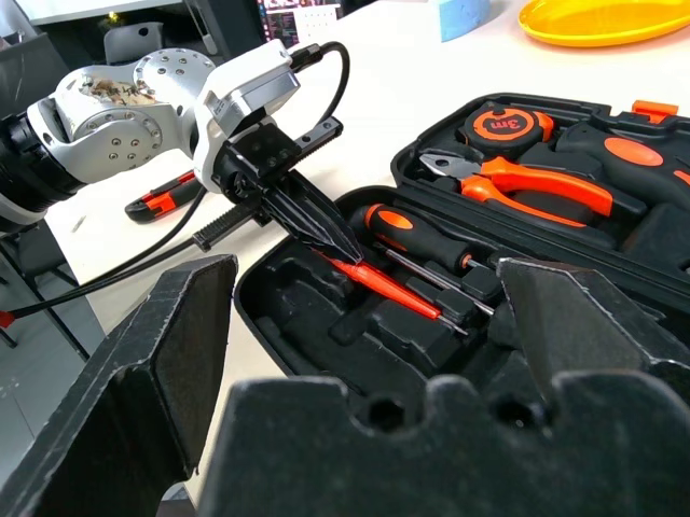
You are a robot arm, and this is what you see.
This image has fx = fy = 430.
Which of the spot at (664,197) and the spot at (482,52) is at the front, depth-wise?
the spot at (664,197)
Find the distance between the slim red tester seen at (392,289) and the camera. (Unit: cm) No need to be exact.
24 centimetres
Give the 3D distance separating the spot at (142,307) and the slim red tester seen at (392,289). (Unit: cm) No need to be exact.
19 centimetres
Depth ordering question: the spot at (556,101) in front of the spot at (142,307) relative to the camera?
nope
